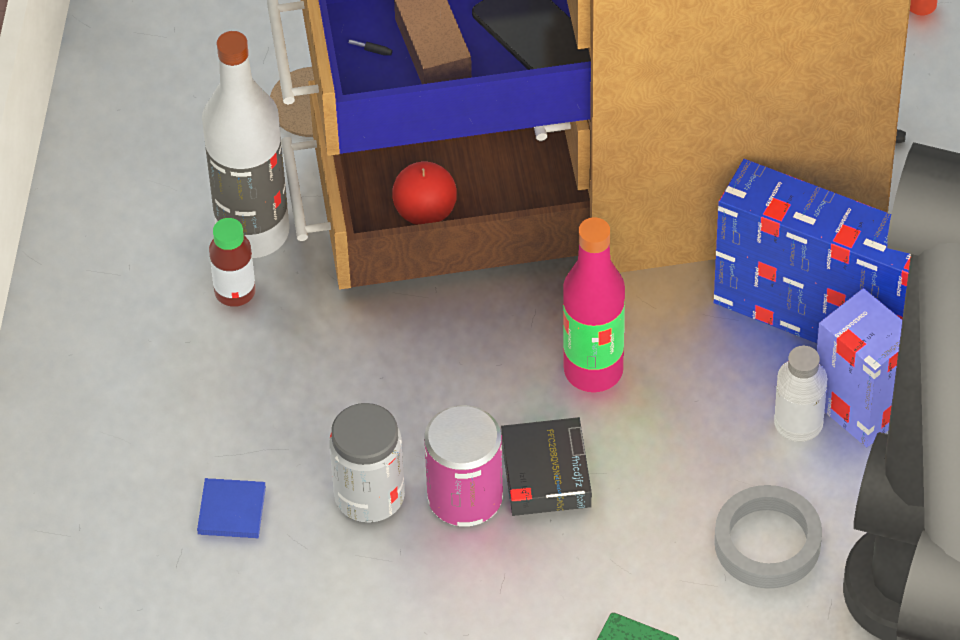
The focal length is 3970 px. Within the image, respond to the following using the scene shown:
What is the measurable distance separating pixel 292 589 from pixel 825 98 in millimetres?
704

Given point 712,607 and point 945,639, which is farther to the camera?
point 712,607

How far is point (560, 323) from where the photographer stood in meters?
4.008

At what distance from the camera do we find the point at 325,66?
148.91 inches

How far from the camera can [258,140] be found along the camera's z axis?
391.3cm

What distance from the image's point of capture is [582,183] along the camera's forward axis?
12.929 feet

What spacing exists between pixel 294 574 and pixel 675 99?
58.9 centimetres

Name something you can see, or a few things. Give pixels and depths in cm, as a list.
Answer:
- box (546, 466): 387.4 cm
- plug (373, 47): 390.5 cm

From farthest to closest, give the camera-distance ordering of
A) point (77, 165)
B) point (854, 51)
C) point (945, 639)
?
point (77, 165) → point (854, 51) → point (945, 639)

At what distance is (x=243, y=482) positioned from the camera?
3.893m

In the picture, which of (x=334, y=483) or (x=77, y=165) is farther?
(x=77, y=165)

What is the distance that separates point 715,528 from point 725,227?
302 millimetres

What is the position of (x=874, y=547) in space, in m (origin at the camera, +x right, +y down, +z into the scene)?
(0.373, 0.215, 3.753)

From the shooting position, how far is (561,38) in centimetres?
390.7

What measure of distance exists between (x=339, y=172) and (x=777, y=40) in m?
0.499

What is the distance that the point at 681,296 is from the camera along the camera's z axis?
13.203 ft

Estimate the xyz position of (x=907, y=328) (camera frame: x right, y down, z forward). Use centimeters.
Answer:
(37.3, 0.7, 345.5)

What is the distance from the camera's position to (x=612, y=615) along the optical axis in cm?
376.7
